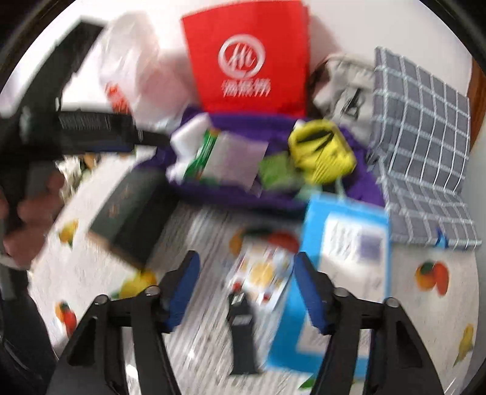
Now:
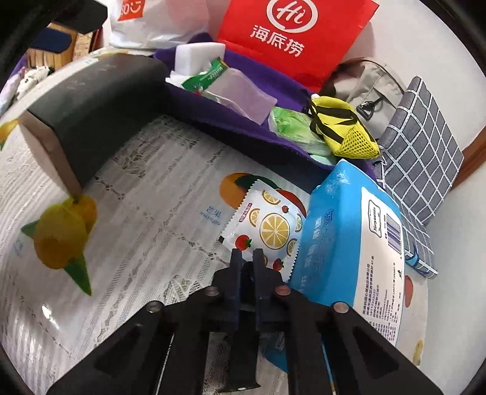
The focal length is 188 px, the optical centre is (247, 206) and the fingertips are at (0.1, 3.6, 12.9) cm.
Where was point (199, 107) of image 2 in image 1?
[199, 193]
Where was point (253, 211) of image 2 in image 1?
[243, 263]
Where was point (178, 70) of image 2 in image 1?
[179, 157]
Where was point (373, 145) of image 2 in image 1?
[345, 160]
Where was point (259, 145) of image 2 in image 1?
[247, 206]
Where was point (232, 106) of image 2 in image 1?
[227, 176]
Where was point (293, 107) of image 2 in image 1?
[282, 144]
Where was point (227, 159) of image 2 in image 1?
[232, 220]
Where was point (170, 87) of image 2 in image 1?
[175, 186]
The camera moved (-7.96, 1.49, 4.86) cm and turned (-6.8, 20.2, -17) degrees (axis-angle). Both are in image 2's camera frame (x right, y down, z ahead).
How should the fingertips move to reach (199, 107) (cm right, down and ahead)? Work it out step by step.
Same point in image 1: (199, 193)
Lens distortion: too large to triangulate
Depth by eye ≈ 14.2 cm
Right of the camera ≈ -4.1 cm
Down from the camera ≈ -8.5 cm
From the fingertips = (right, down, depth) - fingertips = (-4.1, -8.5, 14.2) - (0.1, 3.6, 12.9) = (-4.2, -12.1, 1.3) cm
Between the fingers? no
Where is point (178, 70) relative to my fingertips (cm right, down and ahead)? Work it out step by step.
Same point in image 1: (179, 157)
Lens distortion: too large to triangulate
Depth by eye ≈ 19.2 cm
Right of the camera ≈ -9.4 cm
Down from the camera ≈ -18.6 cm
From the fingertips = (right, down, depth) - fingertips = (-9.4, -18.6, 19.2) - (0.1, 3.6, 12.9) = (-9.5, -22.2, 6.3) cm
Between the fingers? no
